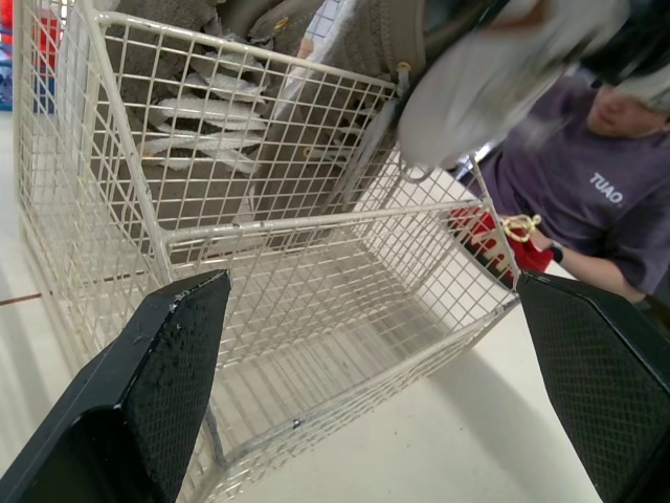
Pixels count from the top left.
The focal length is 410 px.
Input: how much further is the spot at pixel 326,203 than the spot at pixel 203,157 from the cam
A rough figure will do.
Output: 9 cm.
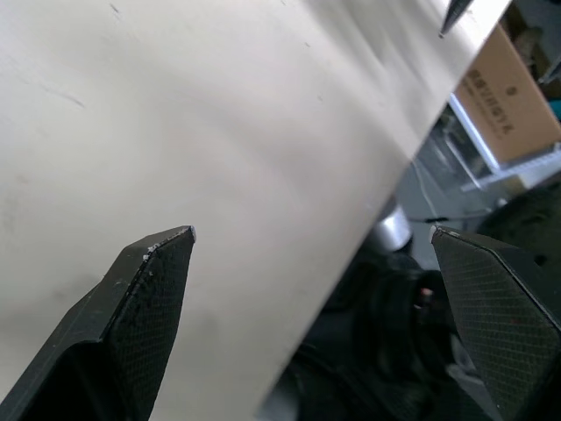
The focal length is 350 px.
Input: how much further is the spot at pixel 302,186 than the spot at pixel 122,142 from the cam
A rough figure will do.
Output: 4 cm.
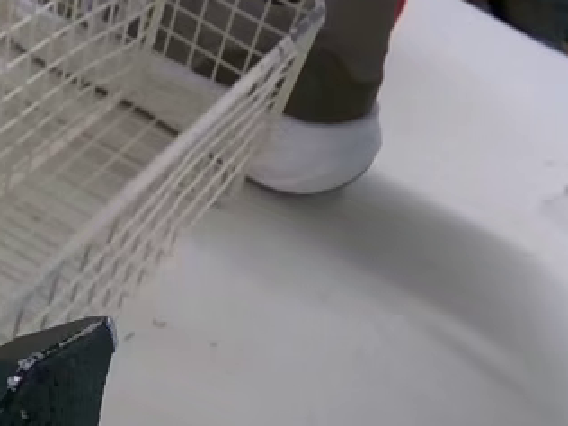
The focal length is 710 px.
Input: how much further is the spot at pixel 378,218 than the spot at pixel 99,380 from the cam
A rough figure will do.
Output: 26 cm.
